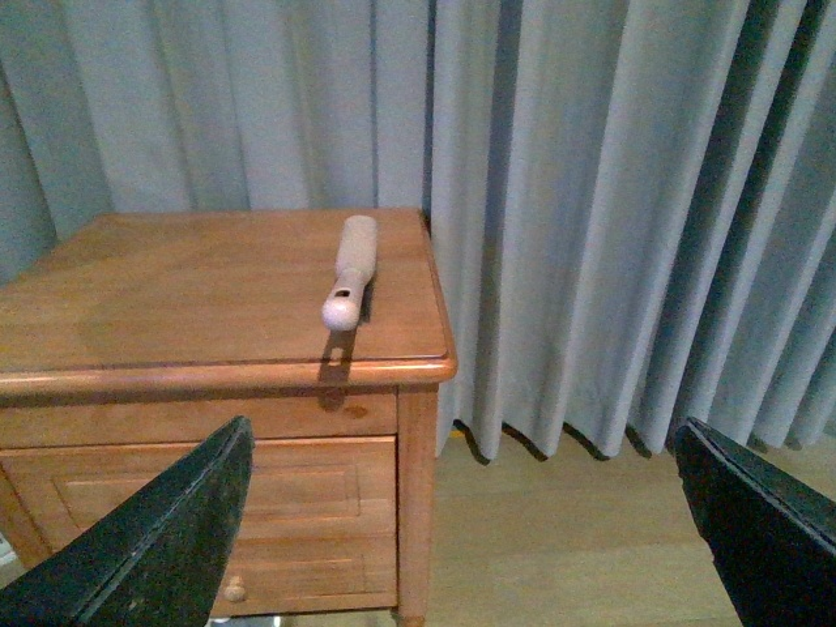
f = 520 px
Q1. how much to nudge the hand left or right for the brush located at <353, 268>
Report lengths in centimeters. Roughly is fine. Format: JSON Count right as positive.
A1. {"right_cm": -6}

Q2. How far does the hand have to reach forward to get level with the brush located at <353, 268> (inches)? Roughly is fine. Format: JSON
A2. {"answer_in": 13}

